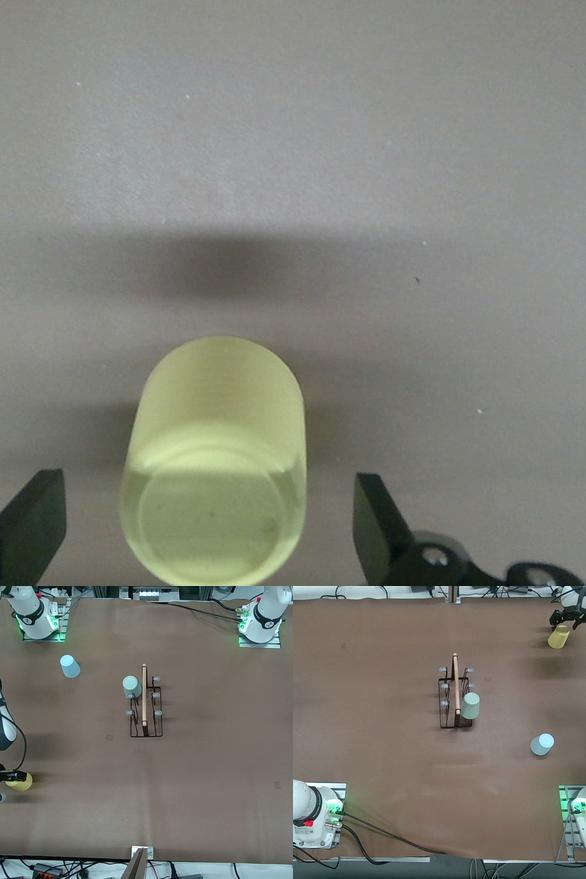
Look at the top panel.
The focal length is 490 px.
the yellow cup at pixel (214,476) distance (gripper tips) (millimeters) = 25
